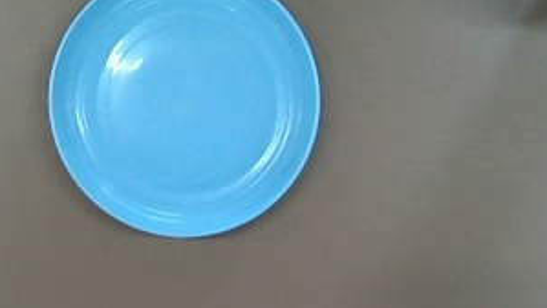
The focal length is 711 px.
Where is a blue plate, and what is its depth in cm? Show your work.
Position in the image: (183, 99)
Edges: (48, 100), (321, 100)
Apparent size = 321 - 48 = 273 px
True size ~ 20.4 cm
Distance from the camera = focal length * true size / apparent size = 711 * 20.4 / 273 = 53.1 cm
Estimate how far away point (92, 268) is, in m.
0.560
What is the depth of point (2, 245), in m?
0.559
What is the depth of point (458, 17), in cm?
53.3
